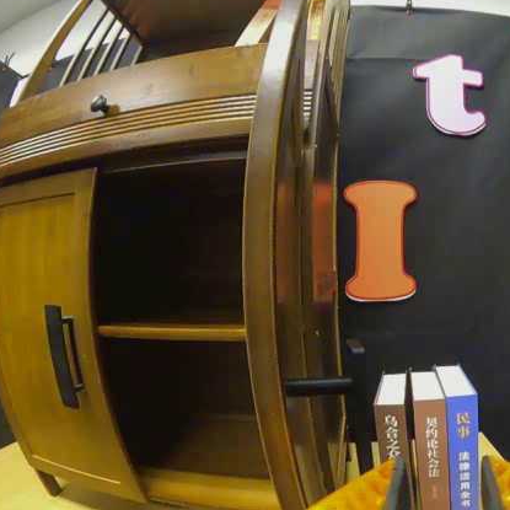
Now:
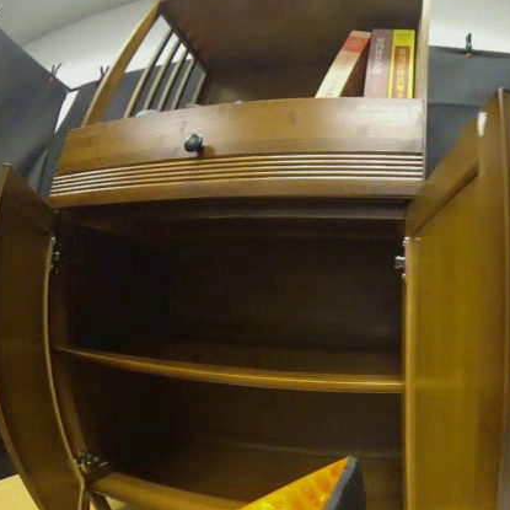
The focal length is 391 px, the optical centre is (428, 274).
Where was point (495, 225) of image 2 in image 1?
moved
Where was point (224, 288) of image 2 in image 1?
[156, 253]
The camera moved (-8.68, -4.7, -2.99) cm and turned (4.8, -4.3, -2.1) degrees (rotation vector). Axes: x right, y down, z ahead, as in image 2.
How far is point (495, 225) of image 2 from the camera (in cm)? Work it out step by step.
In image 1: it moved, so can't triangulate
Depth by eye ≈ 17.9 cm
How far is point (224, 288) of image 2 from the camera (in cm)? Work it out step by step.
In image 1: (156, 253)
Lens distortion: too large to triangulate
Depth by eye ≈ 79.2 cm
